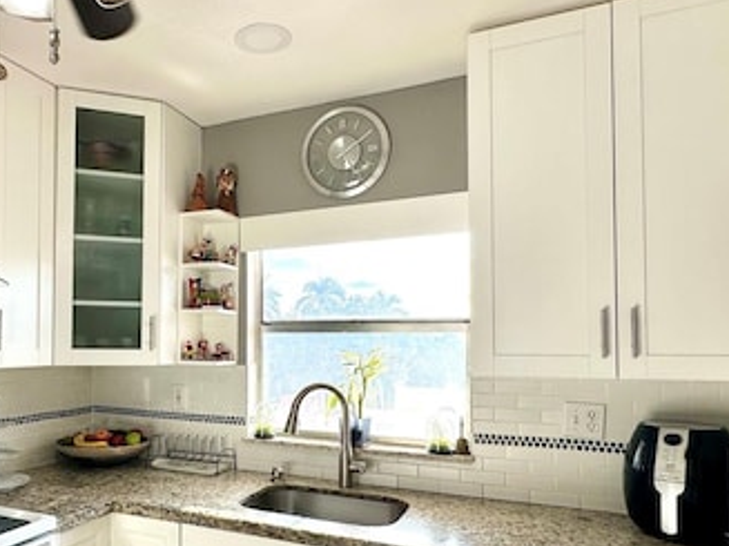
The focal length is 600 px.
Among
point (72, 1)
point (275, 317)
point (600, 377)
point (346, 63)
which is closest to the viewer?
point (72, 1)

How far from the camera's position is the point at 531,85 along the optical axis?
6.60 ft

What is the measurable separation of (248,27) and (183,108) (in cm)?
74

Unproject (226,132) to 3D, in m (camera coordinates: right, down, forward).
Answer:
(-0.65, -0.63, 2.73)

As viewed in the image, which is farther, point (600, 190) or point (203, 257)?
point (203, 257)

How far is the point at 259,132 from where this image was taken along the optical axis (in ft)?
8.77

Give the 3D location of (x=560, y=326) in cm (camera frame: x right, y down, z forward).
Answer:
(55, 17, 192)

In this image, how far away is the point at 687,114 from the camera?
1876mm

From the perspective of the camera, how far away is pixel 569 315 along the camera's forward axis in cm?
192

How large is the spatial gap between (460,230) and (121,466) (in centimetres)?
171

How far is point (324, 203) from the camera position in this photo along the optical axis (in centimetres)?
257

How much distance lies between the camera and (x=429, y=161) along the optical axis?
2464mm

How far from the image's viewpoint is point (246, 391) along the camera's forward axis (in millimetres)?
2542

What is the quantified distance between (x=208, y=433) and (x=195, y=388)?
0.69 feet

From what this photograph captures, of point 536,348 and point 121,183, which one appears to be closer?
point 536,348

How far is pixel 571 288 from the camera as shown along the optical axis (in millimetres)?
1925

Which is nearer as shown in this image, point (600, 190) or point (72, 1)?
point (72, 1)

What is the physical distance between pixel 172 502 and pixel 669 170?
1794 millimetres

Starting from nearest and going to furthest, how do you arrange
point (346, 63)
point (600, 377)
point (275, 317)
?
point (600, 377), point (346, 63), point (275, 317)

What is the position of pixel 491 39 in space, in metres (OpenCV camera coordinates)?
(0.36, -0.71, 2.05)

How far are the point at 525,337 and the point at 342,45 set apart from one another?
43.9 inches

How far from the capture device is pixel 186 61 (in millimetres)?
2110

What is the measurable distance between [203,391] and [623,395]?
63.3 inches
